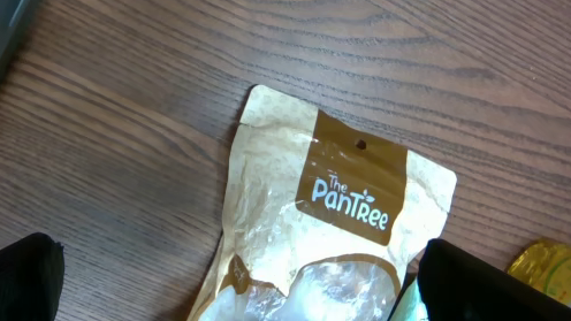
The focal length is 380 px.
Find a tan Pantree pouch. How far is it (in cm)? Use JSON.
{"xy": [339, 198], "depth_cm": 21.4}
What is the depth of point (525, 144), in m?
0.257
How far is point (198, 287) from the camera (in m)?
0.243
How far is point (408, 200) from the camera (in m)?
0.228
